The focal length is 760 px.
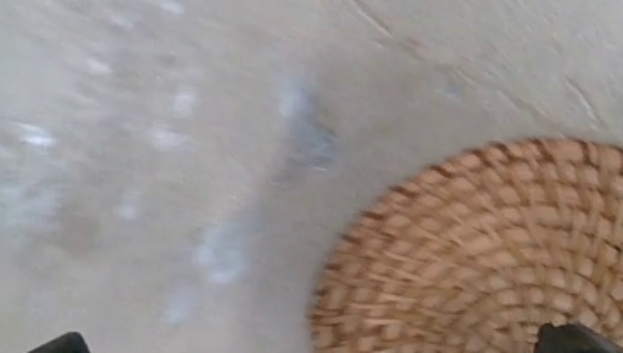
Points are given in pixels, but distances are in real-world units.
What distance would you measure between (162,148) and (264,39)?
35mm

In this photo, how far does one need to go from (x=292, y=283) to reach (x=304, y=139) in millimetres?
36

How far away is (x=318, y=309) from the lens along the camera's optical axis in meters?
0.182

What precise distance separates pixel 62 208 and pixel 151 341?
0.040m

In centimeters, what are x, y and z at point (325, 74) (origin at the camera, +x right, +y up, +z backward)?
(0.3, 2.2, -17.0)

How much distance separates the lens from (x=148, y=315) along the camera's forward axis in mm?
191

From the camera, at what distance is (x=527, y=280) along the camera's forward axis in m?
0.173

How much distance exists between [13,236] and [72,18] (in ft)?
0.184

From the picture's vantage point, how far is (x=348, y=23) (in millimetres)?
167

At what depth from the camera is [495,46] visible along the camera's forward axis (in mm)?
164

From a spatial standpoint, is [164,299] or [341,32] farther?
[164,299]

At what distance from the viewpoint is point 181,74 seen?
174mm

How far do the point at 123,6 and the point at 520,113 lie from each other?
0.091m

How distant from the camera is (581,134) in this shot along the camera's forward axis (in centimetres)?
16.7

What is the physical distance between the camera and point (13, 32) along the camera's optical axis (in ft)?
0.579

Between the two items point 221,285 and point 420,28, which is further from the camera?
point 221,285

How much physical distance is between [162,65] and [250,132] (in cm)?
2.5

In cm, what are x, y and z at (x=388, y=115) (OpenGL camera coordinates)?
(1.8, 1.4, -17.1)

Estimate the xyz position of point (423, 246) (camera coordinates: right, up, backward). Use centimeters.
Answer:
(2.6, -1.6, -17.4)

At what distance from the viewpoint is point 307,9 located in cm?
16.7

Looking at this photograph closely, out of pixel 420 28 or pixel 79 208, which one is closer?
pixel 420 28
